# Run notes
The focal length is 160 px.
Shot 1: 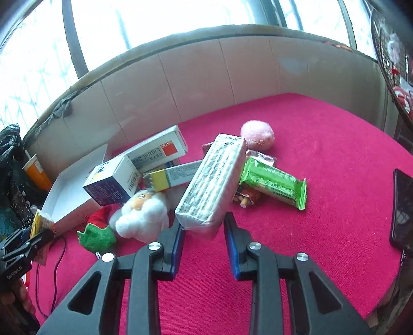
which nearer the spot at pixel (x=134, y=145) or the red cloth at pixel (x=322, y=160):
the red cloth at pixel (x=322, y=160)
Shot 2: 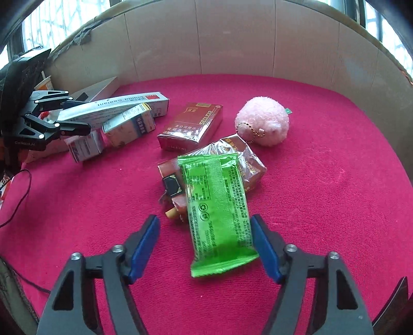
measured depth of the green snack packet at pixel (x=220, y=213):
11 cm
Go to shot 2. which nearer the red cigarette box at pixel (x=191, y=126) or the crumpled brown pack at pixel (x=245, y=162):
the crumpled brown pack
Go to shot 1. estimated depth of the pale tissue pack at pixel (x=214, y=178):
10 cm
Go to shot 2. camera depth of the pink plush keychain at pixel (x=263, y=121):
15 cm
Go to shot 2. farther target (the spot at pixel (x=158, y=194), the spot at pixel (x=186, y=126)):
the spot at pixel (x=186, y=126)
